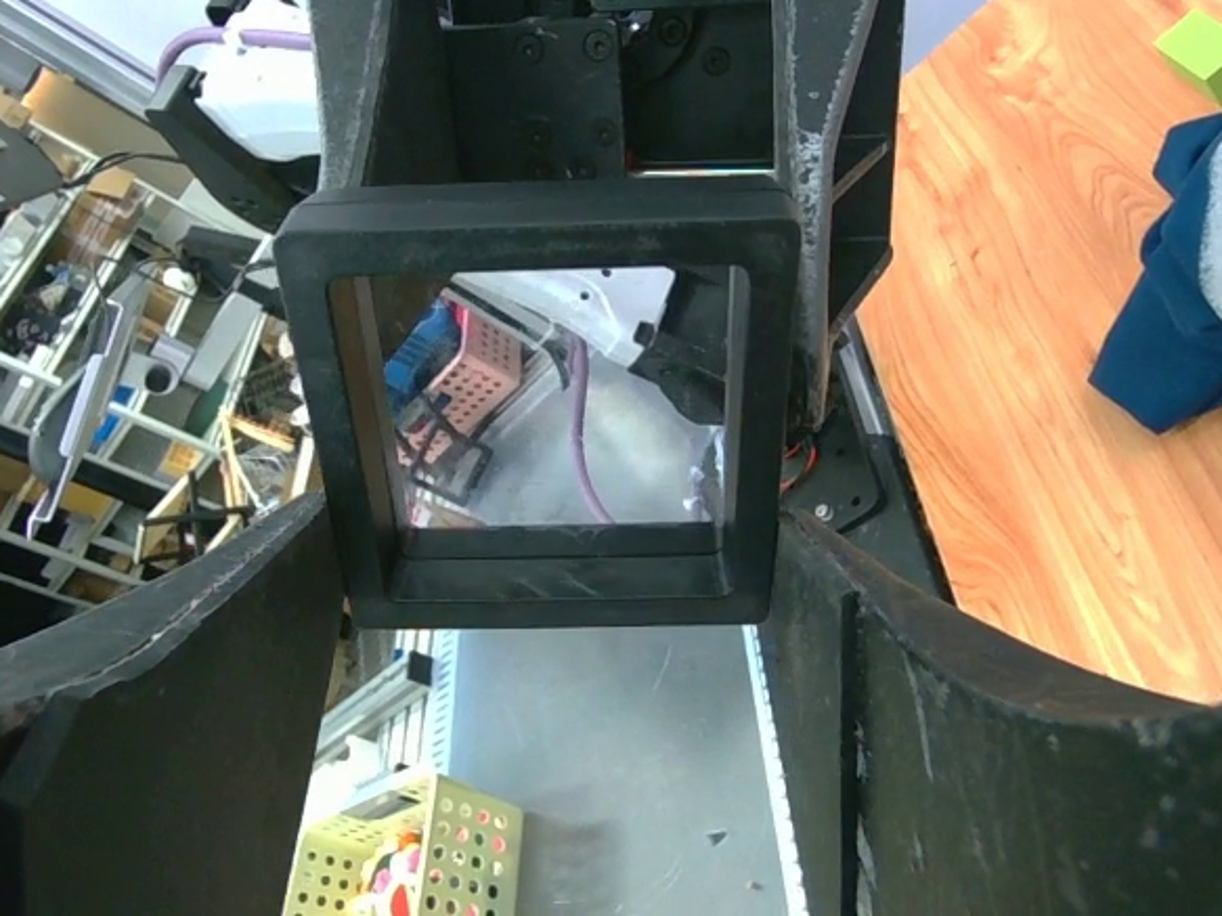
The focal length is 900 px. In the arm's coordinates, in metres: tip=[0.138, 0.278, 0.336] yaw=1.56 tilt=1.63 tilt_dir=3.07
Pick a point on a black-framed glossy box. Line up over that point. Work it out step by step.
Black-framed glossy box: at (378, 240)
Spot straight below the gripper: (558, 516)
Offset right in the image ≈ 0.024 m, after correcting for the viewing angle (in raw pixels, the point is left of the landing spot)
Offset up in the image ≈ 0.003 m
Image right, in the arm's axes = (cos(yaw), sin(yaw)) = (cos(1.56), sin(1.56)) = (0.011, 1.000)
Image up, in the arm's axes = (-sin(yaw), cos(yaw)) = (-1.000, 0.011)
Move = offset right × image right + offset up × image up = 0.024 × (0.011, 1.000) + 0.003 × (-1.000, 0.011) = (-0.003, 0.024) m
Target = tip + move = (0.138, 0.278) + (-0.003, 0.024) = (0.135, 0.302) m
Distance to move = √((-0.003)² + 0.024²) = 0.024 m
Lined up before moving (within 0.02 m)? 0.024 ≥ 0.02, so no
